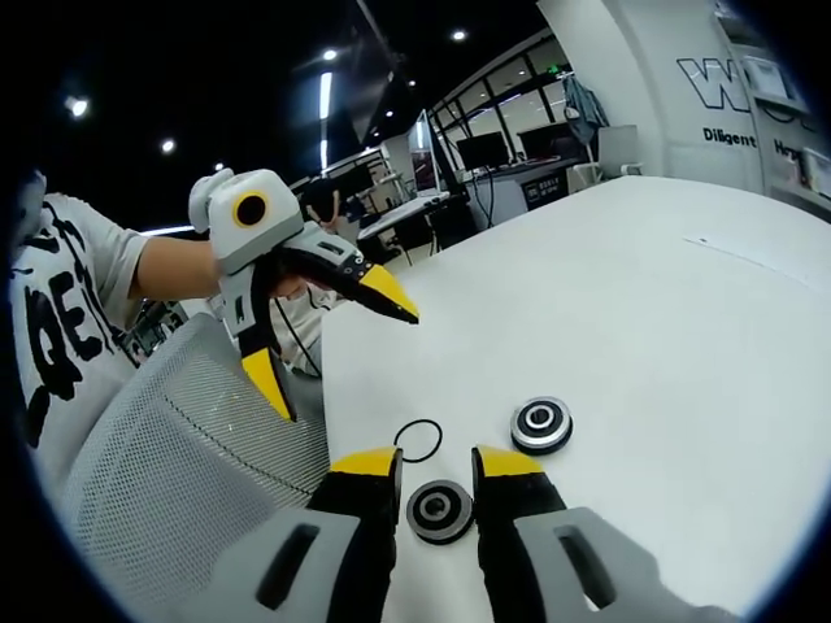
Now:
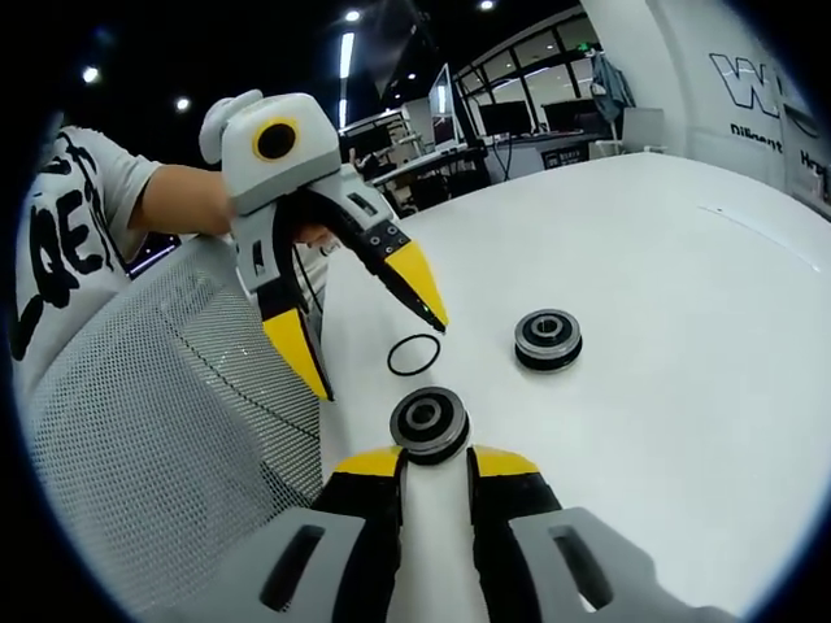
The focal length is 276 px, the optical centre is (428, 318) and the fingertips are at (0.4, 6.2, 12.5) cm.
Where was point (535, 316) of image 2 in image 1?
[529, 405]
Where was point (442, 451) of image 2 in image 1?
[454, 536]
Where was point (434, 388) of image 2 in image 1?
[442, 482]
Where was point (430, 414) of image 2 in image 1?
[441, 507]
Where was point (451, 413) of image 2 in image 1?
[459, 505]
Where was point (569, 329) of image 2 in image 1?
[560, 414]
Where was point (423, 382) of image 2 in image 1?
[430, 469]
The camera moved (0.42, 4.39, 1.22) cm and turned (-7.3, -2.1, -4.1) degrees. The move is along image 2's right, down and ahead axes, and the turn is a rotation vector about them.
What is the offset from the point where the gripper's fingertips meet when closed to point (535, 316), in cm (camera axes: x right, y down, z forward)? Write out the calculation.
In image 1: (529, 405)
Lens distortion: too large to triangulate
Estimated depth ≈ 16.8 cm
Right of the camera ≈ 6.9 cm
Down from the camera ≈ -0.2 cm
Offset = (right, down, depth) - fingertips = (6.9, -0.2, 16.8) - (0.4, 6.2, 12.5) = (6.5, -6.4, 4.3) cm
Would the fingertips close on that exact spot? no
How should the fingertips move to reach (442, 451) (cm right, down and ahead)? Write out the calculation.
In image 1: (454, 536)
Lens distortion: too large to triangulate
Estimated depth ≈ 12.2 cm
Right of the camera ≈ 0.7 cm
Down from the camera ≈ 6.4 cm
Offset = (right, down, depth) - fingertips = (0.7, 6.4, 12.2) - (0.4, 6.2, 12.5) = (0.3, 0.2, -0.3) cm
Would the fingertips close on that exact spot? yes
